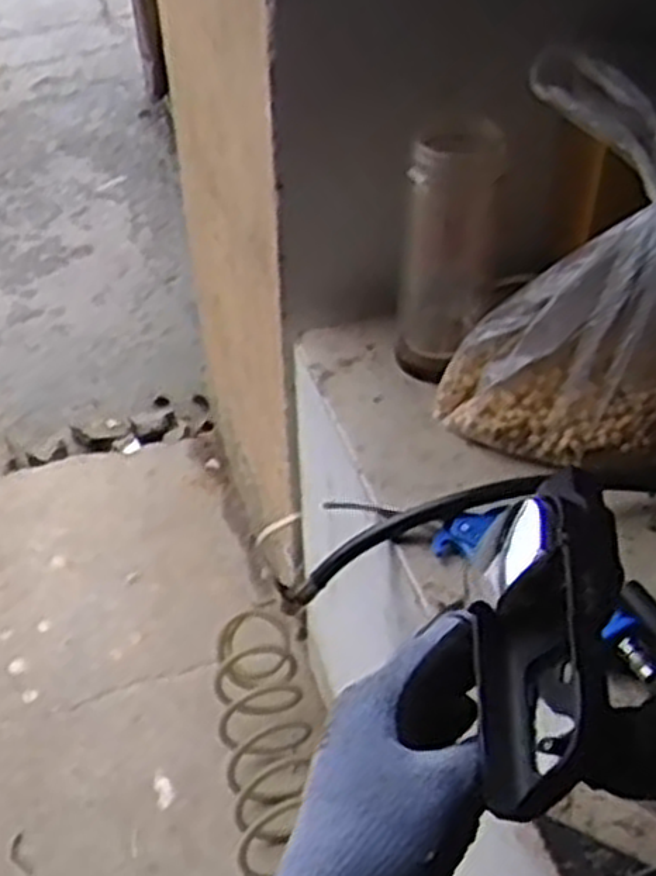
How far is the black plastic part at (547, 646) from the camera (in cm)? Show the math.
Opposite edges: (558, 472), (522, 821)
Real size ≈ 13.7 cm
Apparent size = √((558 - 522)² + (821 - 472)²) = 351 px
Focal length ≈ 1040 px
Depth = focal length × real size / apparent size = 1040 × 13.7 / 351 = 40.6 cm
